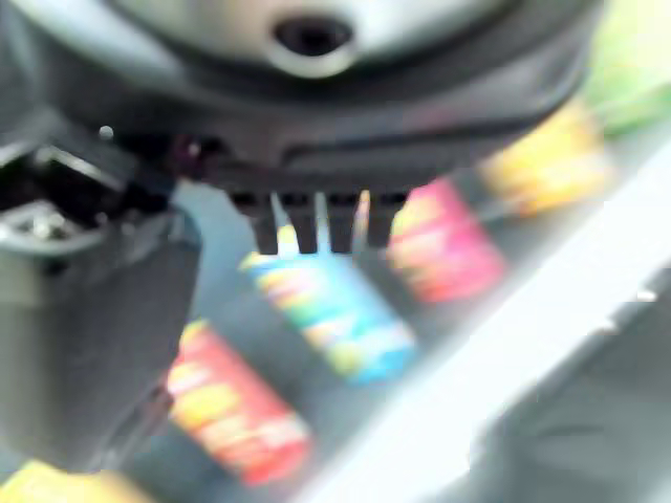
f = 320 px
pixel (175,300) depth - 82 mm
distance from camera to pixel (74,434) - 87 mm
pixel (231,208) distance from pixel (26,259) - 393 mm
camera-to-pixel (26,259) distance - 54 mm
